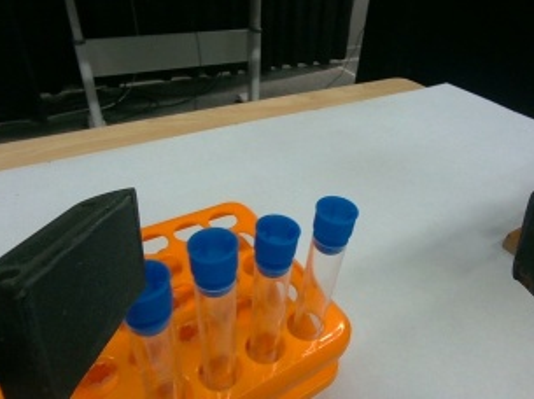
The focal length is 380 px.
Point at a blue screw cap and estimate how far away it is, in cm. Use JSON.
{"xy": [214, 242], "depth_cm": 12.3}
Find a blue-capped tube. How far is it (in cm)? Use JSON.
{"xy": [337, 212], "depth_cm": 14.4}
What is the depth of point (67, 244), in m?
0.061
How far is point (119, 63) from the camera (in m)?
1.598
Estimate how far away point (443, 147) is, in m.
0.457
